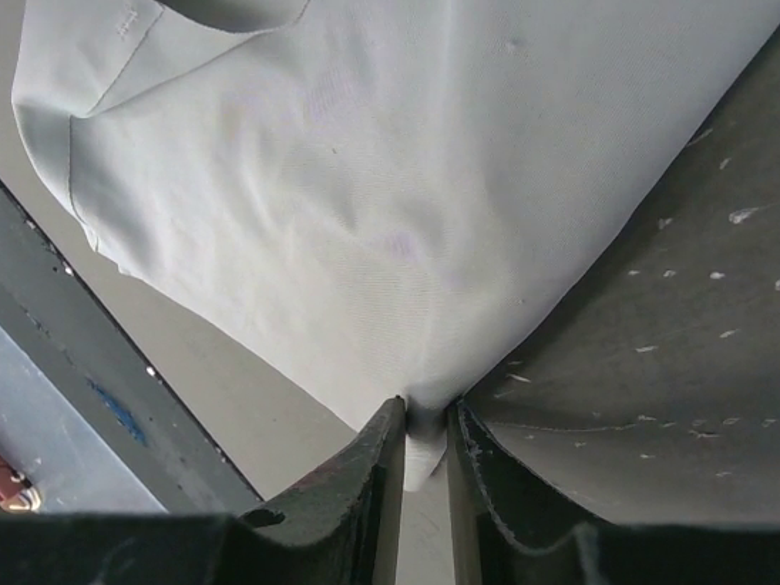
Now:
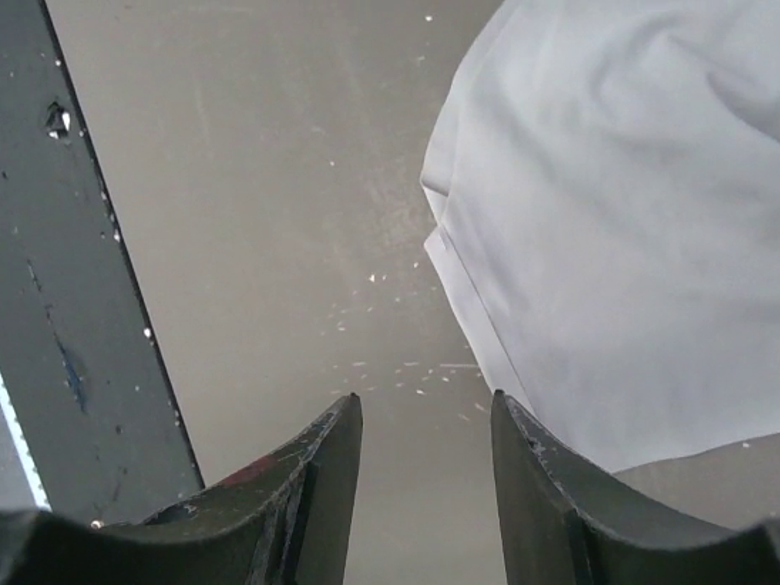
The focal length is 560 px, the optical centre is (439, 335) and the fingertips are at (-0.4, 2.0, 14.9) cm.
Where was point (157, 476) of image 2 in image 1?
[229, 500]
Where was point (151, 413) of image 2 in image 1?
[198, 448]
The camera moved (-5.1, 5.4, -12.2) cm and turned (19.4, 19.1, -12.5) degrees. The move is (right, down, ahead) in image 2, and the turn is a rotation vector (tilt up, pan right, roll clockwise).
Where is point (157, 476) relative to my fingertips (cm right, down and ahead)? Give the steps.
In image 1: (229, 500)
Lens distortion: small
Corrected for the turn = (229, 500) rotated by (-19.4, -19.1, 12.5) degrees = (-177, 715)
Parallax in x = -177 − 157 = -334 px
Pixels from centre = -177 − 439 = -616 px
Depth = (focal length × move right − pixels from centre × move ahead) / parallax = (560 × (-5.1) − (-616) × (-12.2)) / (-334) = (-2856 − 7515.2) / (-334) = -10371.2 / (-334) = 31.1 cm
Right of the camera ≈ -15.9 cm
Down from the camera ≈ 7.9 cm
Offset = (right, down, depth) − fingertips = (-15.9, 7.9, 31.1) − (-0.4, 2.0, 14.9) = (-15.5, 5.9, 16.2) cm
Would the fingertips close on that exact spot? no
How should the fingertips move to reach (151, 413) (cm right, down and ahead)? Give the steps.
In image 1: (198, 448)
Lens distortion: small
Corrected for the turn = (198, 448) rotated by (-19.4, -19.1, 12.5) degrees = (-191, 625)
Parallax in x = -191 − 151 = -342 px
Pixels from centre = -191 − 439 = -630 px
Depth = (focal length × move right − pixels from centre × move ahead) / parallax = (560 × (-5.1) − (-630) × (-12.2)) / (-342) = (-2856 − 7686) / (-342) = -10542 / (-342) = 30.8 cm
Right of the camera ≈ -16.0 cm
Down from the camera ≈ 4.4 cm
Offset = (right, down, depth) − fingertips = (-16.0, 4.4, 30.8) − (-0.4, 2.0, 14.9) = (-15.6, 2.4, 15.9) cm
Would the fingertips close on that exact spot? no
